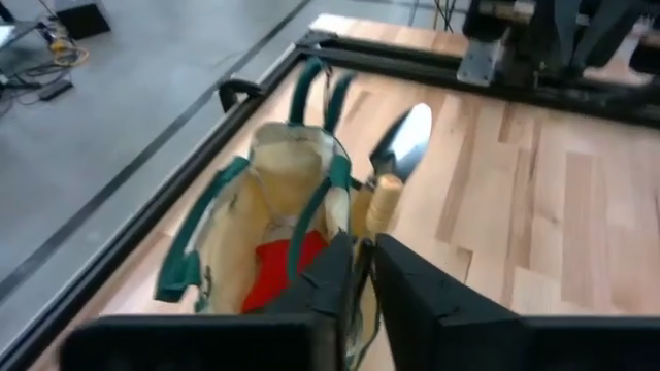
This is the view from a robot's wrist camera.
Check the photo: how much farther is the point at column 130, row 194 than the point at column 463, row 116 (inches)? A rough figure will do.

43

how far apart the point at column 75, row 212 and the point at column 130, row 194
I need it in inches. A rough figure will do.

10

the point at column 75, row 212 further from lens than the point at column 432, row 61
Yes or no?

yes

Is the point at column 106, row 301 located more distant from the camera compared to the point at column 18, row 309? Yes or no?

no

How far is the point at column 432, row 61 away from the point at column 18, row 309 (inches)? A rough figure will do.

67

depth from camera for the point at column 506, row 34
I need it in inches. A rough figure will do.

19

